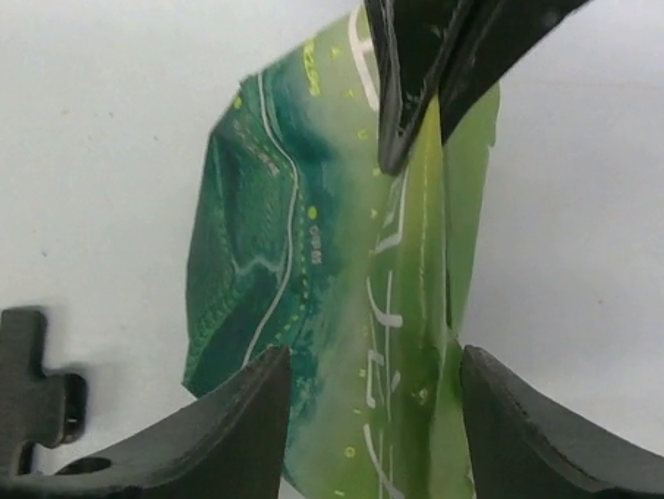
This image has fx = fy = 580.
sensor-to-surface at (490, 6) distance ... 127 mm
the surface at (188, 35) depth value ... 360 mm
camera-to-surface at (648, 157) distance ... 406 mm
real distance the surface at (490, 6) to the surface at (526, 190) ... 275 mm
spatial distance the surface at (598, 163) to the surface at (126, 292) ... 323 mm
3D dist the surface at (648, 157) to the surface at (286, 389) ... 374 mm
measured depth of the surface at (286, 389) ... 140 mm
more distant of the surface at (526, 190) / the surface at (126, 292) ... The surface at (526, 190)
